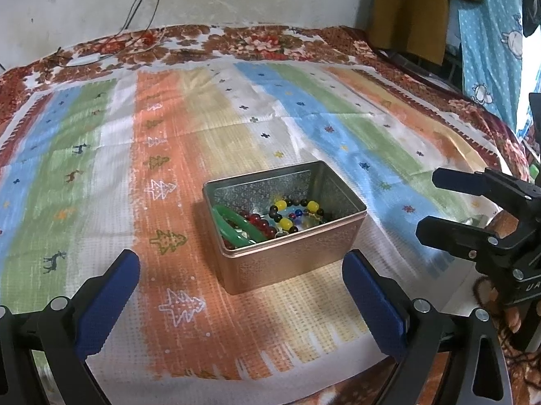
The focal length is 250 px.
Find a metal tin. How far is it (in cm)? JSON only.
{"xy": [248, 268], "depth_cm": 20.1}
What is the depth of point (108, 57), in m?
0.80
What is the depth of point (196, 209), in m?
0.31
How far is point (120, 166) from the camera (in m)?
0.36
